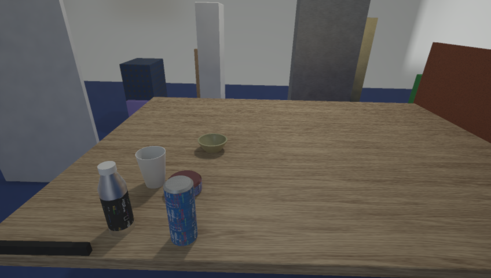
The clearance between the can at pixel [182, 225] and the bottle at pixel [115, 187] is 8.6 cm.
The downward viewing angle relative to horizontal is 26 deg.
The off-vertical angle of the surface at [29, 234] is 90 deg.
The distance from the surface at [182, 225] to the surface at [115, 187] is 14.3 cm.
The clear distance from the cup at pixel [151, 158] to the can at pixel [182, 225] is 15.3 cm.
